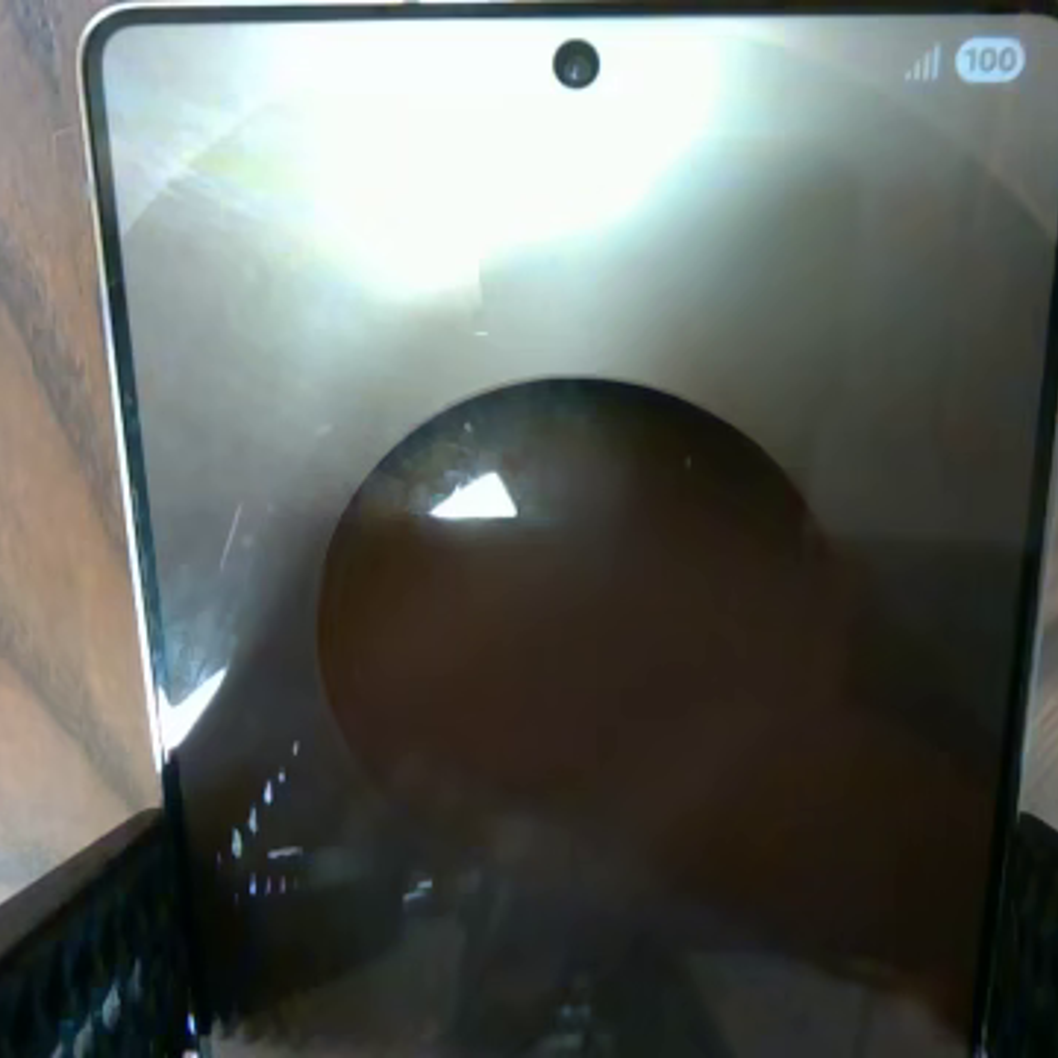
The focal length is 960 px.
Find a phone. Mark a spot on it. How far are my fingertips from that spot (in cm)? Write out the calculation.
Where the fingertips would meet: at (595, 869), depth ≈ 9.5 cm
Phone: at (586, 289), depth ≈ 8.0 cm
Ahead = object depth - fingertip depth = 8.0 - 9.5 = -1.5 cm
Right of the fingertips ≈ -0.1 cm
Down from the fingertips ≈ -5.4 cm
Distance = √(ahead² + right² + down²) = √((-1.5)² + (-0.1)² + (-5.4)²) = 5.6 cm
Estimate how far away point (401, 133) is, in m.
0.077
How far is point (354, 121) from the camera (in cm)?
7.7
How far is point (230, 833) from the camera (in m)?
0.088
